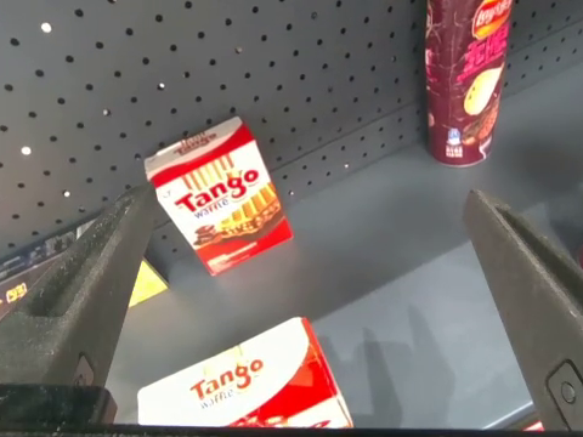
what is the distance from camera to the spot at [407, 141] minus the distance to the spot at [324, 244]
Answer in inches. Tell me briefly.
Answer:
Around 2.5 inches deeper.
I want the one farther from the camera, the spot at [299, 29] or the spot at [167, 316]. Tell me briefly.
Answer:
Farther: the spot at [167, 316]
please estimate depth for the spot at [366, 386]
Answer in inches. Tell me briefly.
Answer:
About 12.2 inches.
